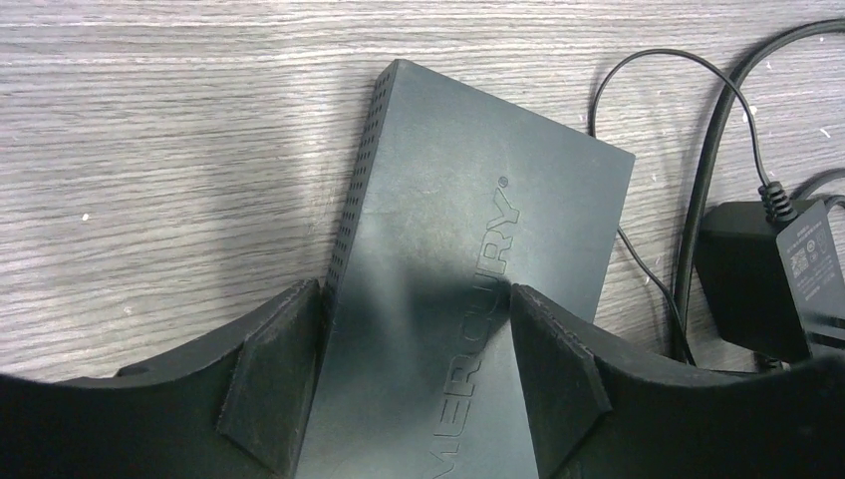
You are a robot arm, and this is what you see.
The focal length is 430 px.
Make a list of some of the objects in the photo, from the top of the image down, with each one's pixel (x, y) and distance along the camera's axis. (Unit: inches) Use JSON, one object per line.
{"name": "thick black cable", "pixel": [805, 190], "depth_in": 9.4}
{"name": "thick black cable", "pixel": [697, 206], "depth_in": 7.8}
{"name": "black power adapter", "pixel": [775, 289], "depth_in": 7.2}

